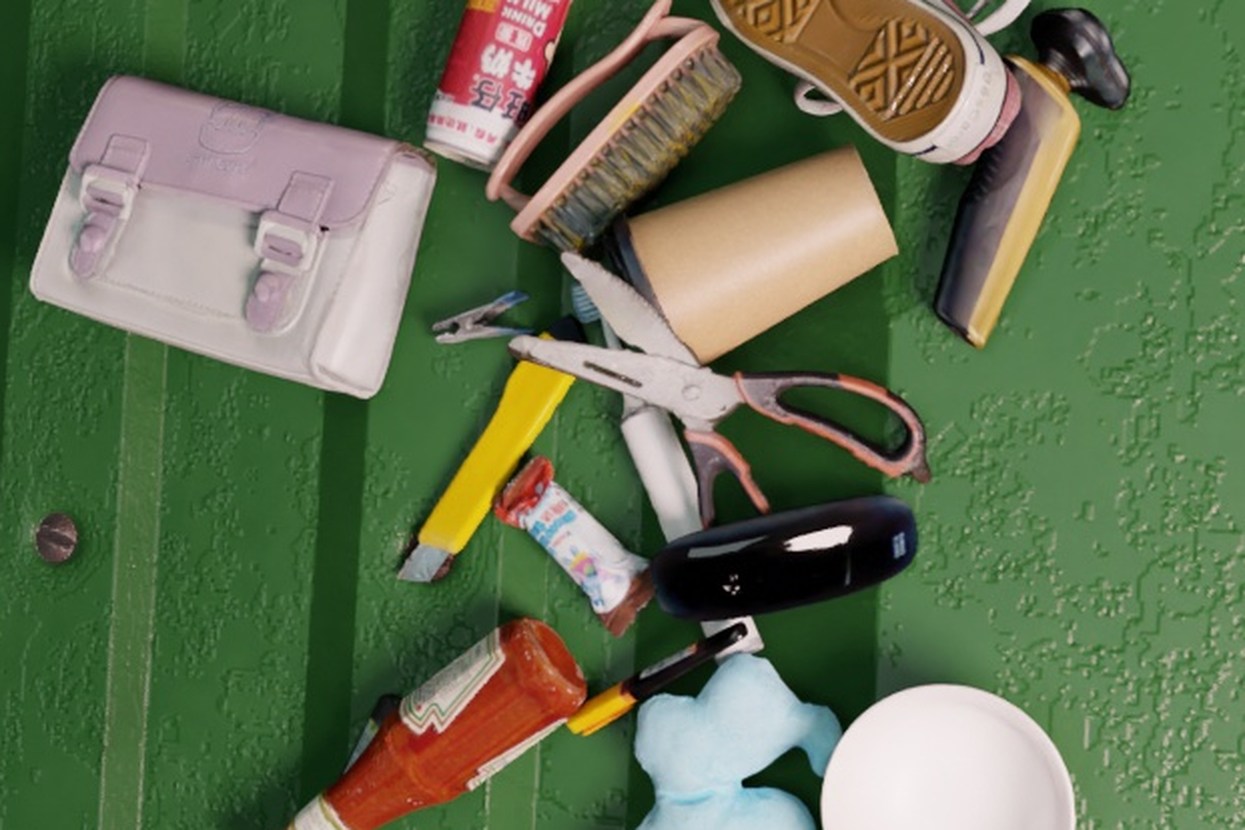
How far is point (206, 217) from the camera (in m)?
0.98
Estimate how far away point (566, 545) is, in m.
0.97
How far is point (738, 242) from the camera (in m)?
0.89
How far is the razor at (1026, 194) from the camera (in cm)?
90.3
